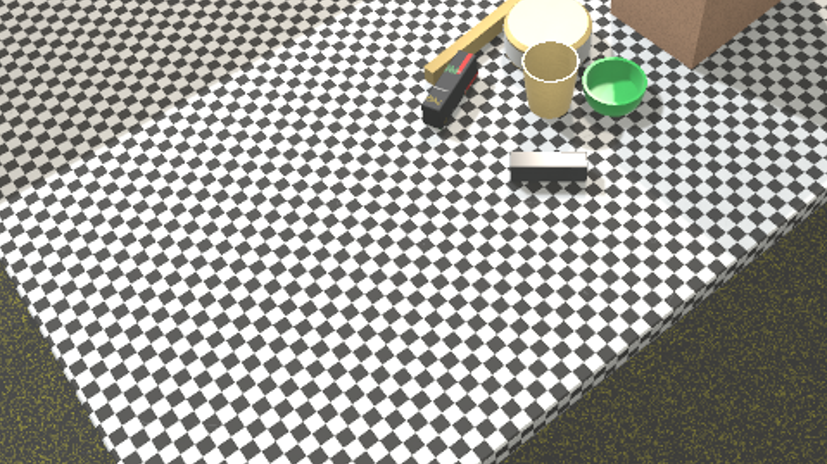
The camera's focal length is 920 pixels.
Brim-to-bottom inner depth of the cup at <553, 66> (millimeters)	54
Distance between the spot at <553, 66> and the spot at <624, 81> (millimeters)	72
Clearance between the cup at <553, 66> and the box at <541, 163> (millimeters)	54
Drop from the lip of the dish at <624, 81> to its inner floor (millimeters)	19
